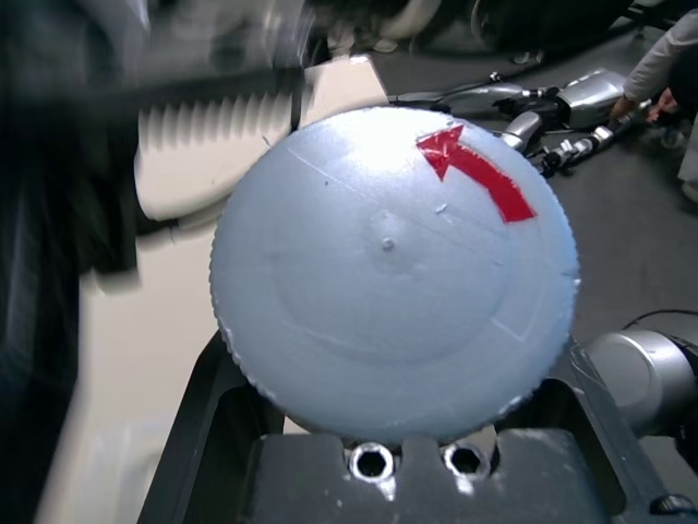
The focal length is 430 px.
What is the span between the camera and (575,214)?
54.24 inches

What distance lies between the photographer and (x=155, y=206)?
17.00 inches

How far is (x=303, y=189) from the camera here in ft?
0.268

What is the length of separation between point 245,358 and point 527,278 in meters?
0.051

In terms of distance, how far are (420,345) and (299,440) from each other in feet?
0.083

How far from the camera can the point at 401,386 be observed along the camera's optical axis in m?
0.071

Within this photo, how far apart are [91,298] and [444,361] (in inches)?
14.03

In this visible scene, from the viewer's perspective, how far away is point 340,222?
0.257ft

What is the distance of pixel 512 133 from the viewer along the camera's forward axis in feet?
4.802

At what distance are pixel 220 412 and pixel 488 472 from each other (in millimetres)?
51

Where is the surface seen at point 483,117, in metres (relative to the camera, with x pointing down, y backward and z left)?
(-0.558, -1.639, -0.507)

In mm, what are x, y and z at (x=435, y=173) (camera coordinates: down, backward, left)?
(-17, -81, -16)

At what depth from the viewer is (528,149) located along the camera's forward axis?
1537 mm

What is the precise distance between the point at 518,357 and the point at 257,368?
0.144 ft

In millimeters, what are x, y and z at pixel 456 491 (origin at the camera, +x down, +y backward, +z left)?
(33, -62, -15)

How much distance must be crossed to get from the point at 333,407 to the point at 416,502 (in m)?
0.019

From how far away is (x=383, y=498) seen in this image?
0.062 metres

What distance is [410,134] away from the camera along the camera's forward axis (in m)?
0.085
